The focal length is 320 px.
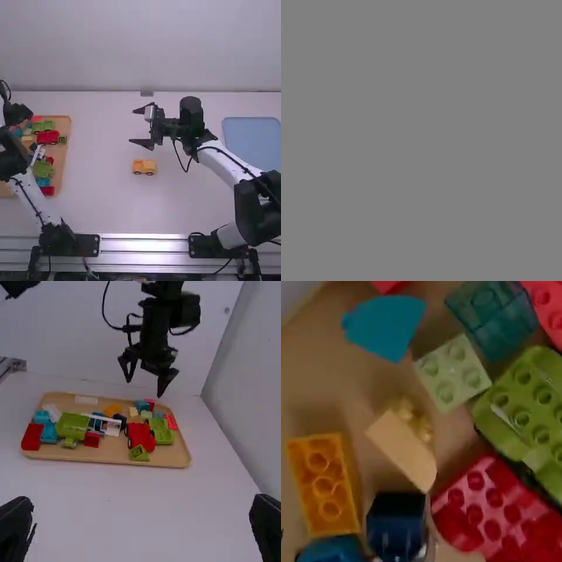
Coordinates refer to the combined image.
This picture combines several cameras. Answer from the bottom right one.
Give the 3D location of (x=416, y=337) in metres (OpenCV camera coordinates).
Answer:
(-0.003, -0.049, 0.183)

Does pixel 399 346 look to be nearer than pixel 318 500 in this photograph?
Yes

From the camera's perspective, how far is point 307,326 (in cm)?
18.1

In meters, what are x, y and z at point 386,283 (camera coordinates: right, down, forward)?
(-0.017, -0.066, 0.148)

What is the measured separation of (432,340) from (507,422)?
0.06 m

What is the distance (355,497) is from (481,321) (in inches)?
4.95

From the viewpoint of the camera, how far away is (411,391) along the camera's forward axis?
191 mm

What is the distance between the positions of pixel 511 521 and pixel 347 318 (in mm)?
147

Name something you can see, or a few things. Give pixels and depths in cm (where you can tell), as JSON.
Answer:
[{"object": "orange-yellow brick", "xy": [325, 485], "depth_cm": 19.2}, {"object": "pale green brick", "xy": [453, 372], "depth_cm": 17.0}, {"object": "clear teal brick", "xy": [494, 310]}]

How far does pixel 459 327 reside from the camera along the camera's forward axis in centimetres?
18.0

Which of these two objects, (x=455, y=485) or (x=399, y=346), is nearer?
(x=399, y=346)

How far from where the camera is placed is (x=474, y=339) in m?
0.17

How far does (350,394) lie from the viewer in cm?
19.3

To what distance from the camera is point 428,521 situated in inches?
8.00

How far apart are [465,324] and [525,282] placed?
0.121ft

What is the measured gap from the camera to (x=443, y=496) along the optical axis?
193mm

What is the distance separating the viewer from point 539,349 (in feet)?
0.55
